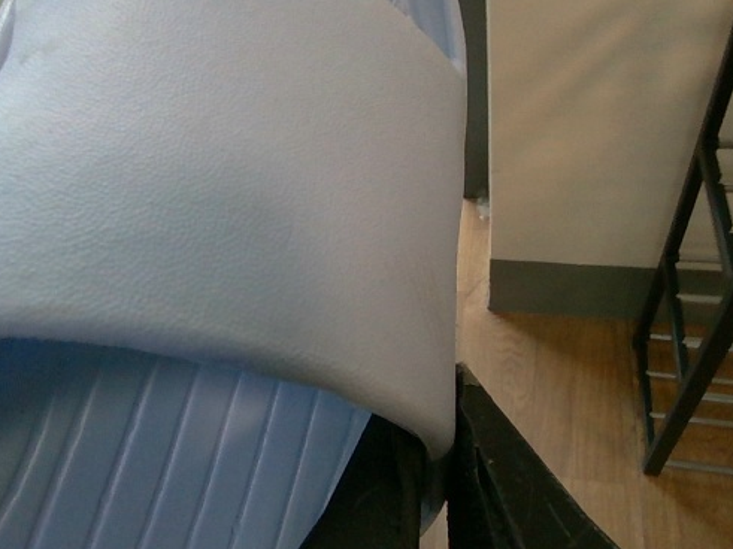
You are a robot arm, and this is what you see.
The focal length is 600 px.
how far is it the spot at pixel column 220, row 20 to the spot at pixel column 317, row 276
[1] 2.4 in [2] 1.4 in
[2]
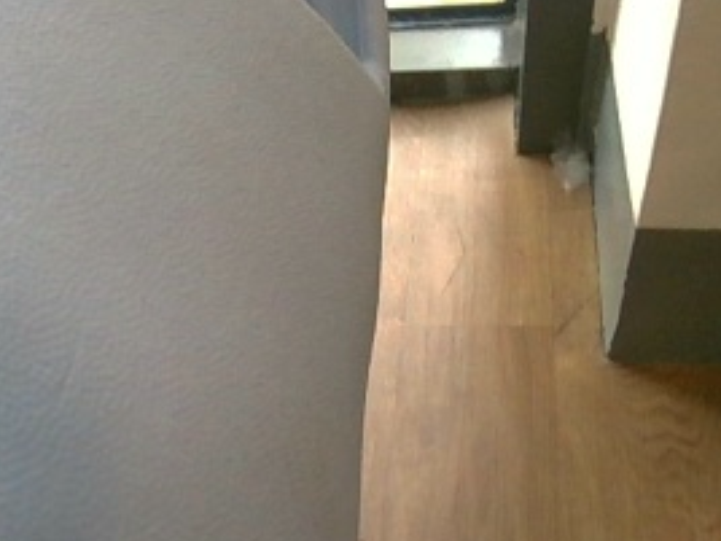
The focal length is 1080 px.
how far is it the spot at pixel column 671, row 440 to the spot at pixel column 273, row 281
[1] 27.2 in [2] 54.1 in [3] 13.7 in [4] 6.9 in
[1]
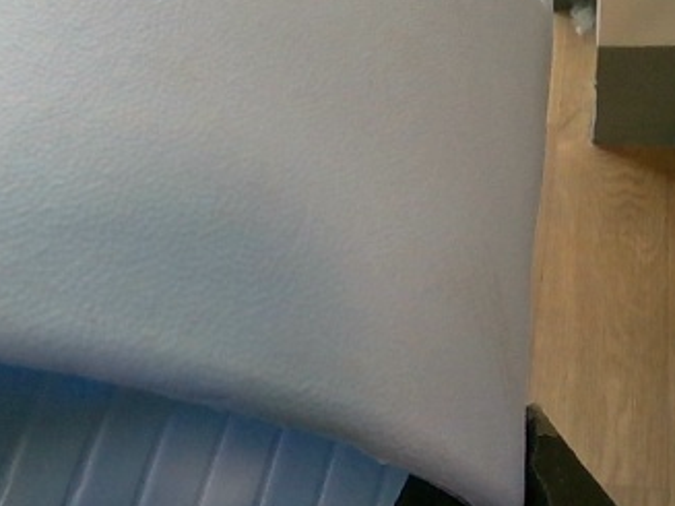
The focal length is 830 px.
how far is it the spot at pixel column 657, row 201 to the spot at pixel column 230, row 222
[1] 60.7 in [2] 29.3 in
[2]
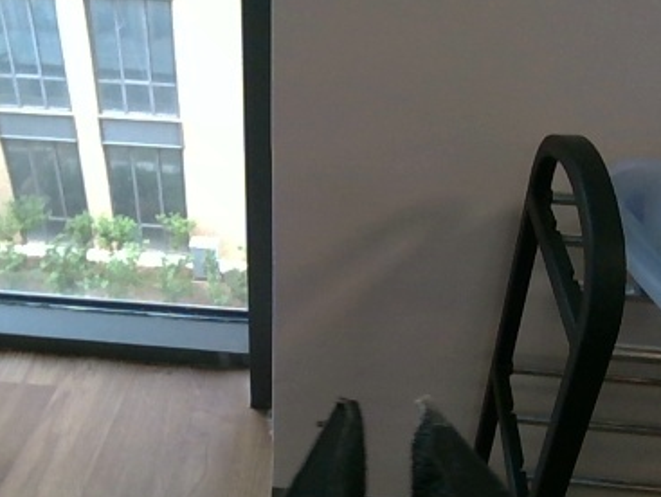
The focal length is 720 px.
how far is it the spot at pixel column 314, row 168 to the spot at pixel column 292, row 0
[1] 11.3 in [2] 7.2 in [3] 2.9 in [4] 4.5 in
[4]
